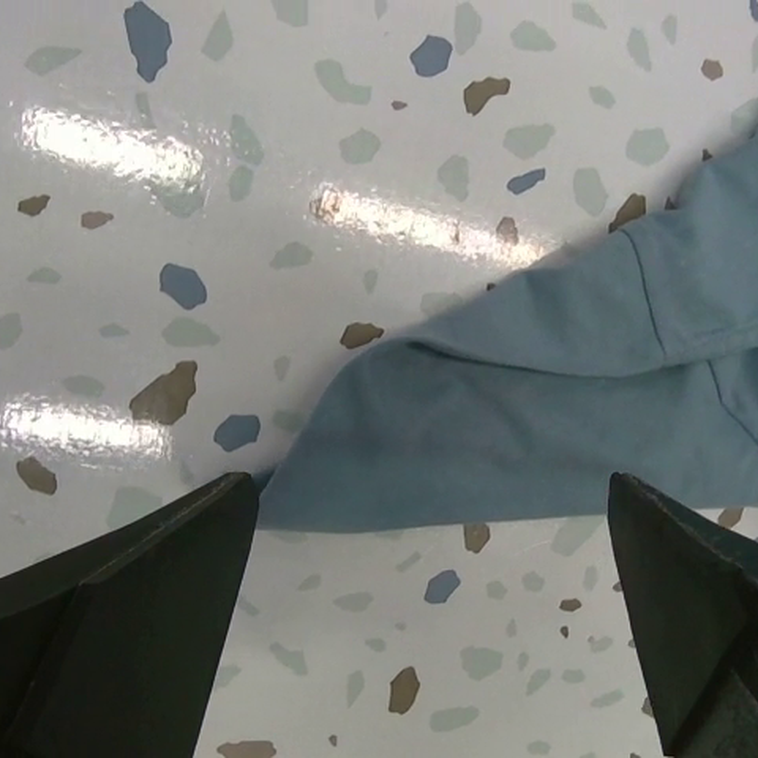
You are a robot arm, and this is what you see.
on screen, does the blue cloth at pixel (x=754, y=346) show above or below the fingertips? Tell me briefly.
In the shot, the blue cloth at pixel (x=754, y=346) is above the fingertips.
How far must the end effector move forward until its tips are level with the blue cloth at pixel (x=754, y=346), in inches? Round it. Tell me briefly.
4 inches in the pointing direction.
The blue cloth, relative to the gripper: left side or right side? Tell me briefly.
From what I can see, right.
